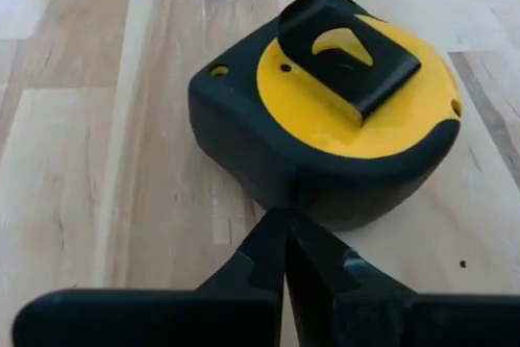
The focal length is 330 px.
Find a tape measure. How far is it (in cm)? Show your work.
Pixel: (326, 102)
Edge pixels: (250, 34), (413, 190)
Apparent span = √((413 - 250)² + (190 - 34)²) = 226 px
Actual span ≈ 7.4 cm
Depth = focal length · actual span / apparent span = 330 · 7.4 / 226 = 10.8 cm
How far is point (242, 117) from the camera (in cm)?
10.0
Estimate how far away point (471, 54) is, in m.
0.187
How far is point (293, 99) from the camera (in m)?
0.099
